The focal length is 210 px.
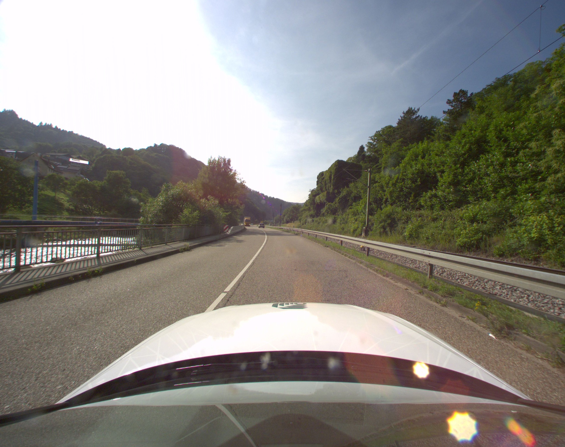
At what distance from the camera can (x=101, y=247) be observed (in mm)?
8207

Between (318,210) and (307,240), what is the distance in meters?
43.9

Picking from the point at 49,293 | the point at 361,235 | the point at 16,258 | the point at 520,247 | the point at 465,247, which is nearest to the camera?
the point at 49,293

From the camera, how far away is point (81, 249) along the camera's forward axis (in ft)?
24.3

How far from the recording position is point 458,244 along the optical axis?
37.1 ft

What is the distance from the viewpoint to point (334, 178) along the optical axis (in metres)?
49.4

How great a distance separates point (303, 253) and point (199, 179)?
34923 millimetres

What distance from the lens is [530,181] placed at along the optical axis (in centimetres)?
1165

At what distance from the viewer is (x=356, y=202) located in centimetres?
3128

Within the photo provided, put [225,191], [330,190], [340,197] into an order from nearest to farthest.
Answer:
[340,197] → [225,191] → [330,190]

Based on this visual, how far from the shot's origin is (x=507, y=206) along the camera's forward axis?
34.2ft

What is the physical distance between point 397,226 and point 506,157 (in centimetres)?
808

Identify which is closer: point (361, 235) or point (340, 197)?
point (361, 235)

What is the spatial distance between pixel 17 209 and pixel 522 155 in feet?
337

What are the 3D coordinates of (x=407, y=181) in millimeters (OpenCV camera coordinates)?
(12018, -4017, 21027)

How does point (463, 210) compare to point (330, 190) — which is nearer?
point (463, 210)

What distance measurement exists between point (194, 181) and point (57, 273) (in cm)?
3675

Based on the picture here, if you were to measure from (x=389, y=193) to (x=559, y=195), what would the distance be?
1244cm

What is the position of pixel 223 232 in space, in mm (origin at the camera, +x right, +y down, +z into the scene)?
(-8715, 1397, 29371)

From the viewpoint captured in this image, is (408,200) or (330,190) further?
(330,190)

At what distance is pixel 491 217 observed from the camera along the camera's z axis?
10618 millimetres

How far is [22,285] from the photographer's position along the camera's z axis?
15.0 feet

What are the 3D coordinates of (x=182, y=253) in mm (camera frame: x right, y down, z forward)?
(-5239, 1587, 10714)
